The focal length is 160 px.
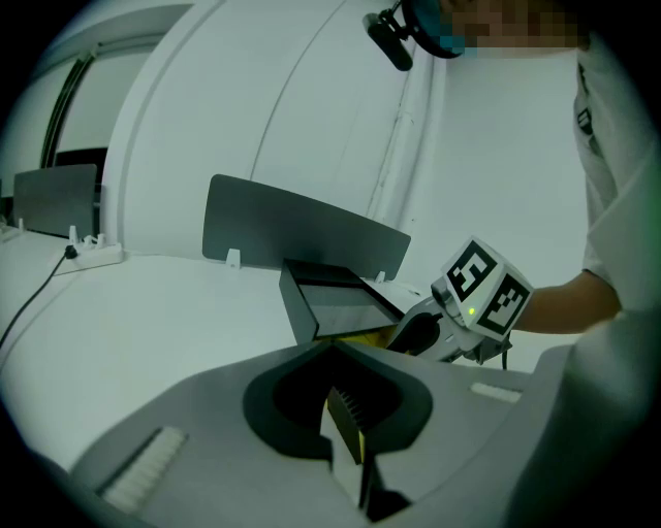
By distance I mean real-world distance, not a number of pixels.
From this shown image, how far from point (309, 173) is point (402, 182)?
49.4 centimetres

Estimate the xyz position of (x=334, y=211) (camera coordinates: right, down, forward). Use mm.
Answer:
(10, -166, 490)

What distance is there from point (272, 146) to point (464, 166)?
3.203 ft

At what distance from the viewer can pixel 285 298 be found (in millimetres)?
332

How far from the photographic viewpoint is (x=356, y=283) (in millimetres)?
395

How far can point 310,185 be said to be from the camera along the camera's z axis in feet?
1.79

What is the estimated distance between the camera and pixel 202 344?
17.1 centimetres

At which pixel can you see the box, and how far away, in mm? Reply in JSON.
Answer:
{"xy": [331, 304], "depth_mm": 283}

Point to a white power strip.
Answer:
[87,248]

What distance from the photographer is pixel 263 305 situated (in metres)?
0.31

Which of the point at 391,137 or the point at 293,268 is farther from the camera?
the point at 391,137

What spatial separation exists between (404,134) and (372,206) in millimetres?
373

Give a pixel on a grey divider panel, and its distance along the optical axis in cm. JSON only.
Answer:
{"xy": [300, 232], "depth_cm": 47.2}

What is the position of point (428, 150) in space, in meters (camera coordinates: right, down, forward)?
(0.515, -0.603, 0.640)

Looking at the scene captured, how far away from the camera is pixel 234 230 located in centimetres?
38.8

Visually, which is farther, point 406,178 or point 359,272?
point 406,178

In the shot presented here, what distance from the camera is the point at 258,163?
0.45 metres

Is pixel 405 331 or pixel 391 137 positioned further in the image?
pixel 391 137

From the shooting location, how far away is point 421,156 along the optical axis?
664 mm

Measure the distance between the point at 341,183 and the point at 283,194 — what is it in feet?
0.95
